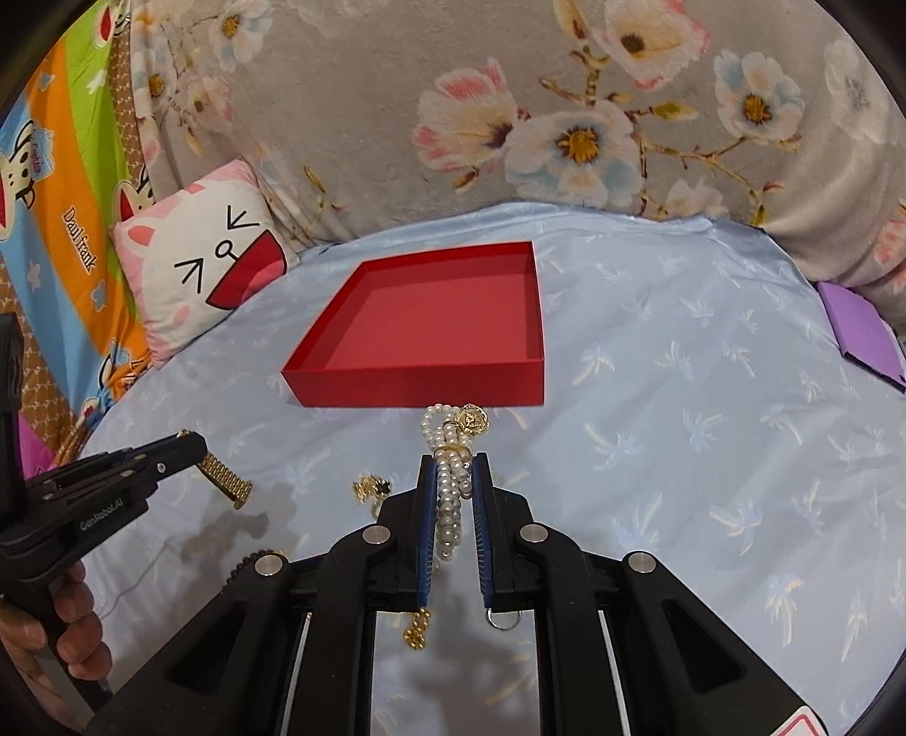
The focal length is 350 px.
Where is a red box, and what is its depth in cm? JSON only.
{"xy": [426, 328], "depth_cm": 40.2}
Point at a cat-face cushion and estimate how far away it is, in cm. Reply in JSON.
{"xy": [199, 251], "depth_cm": 49.7}
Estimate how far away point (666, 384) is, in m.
0.276
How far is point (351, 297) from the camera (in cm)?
44.6
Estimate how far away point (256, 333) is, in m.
0.495
